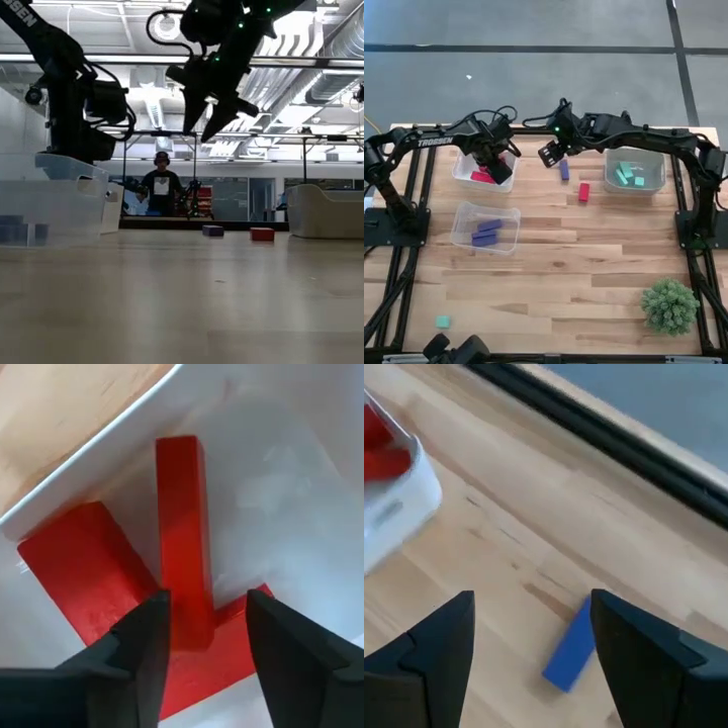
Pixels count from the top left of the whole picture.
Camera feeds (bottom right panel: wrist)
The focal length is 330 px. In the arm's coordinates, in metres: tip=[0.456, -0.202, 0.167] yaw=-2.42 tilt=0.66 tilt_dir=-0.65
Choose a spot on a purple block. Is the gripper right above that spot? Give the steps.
Purple block: at (569, 647)
Spot straight below the gripper: (550, 626)
Gap right in the image ≈ 0.015 m
Gap up in the image ≈ -0.017 m
Image right, in the arm's axes = (cos(yaw), sin(yaw)) = (cos(-2.42), sin(-2.42)) = (-0.751, -0.661)
Image up, in the arm's axes = (-sin(yaw), cos(yaw)) = (0.661, -0.751)
Move = gap right * image right + gap up * image up = 0.015 * (-0.751, -0.661) + (-0.017) * (0.661, -0.751) = (-0.023, 0.003) m
New position = tip + move = (0.456, -0.202) + (-0.023, 0.003) = (0.433, -0.199) m
Length of the move = sqrt((-0.023)^2 + 0.003^2) = 0.023 m
Lined up (within 0.02 m)? 0.023 >= 0.02, so no
